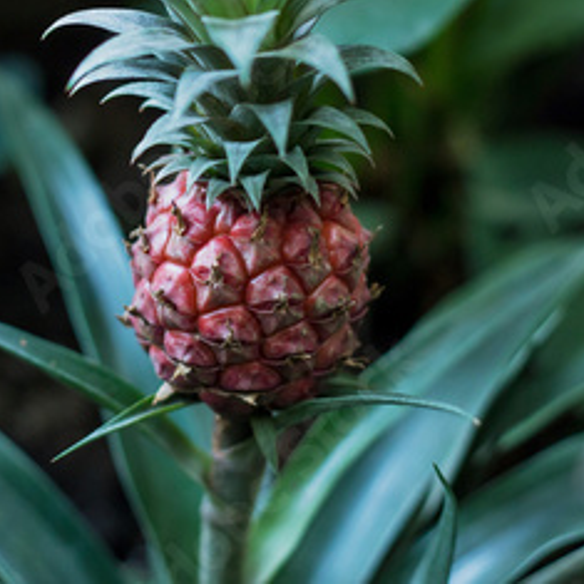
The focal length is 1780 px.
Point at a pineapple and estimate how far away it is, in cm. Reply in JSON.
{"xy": [244, 113], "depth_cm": 50.2}
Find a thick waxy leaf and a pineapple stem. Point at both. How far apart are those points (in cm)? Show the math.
Thick waxy leaf: pixel (33, 356), depth ≈ 52.8 cm
Pineapple stem: pixel (229, 500), depth ≈ 55.0 cm
Gap in the image plane ≈ 7.5 cm
Depth gap = 55.0 − 52.8 = 2.2 cm
Distance = √(gap in the image plane² + depth gap²) = √(7.5² + 2.2²) = 7.8 cm
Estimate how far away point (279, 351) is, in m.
0.51
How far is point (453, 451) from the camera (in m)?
0.61
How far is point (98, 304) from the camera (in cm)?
62.8
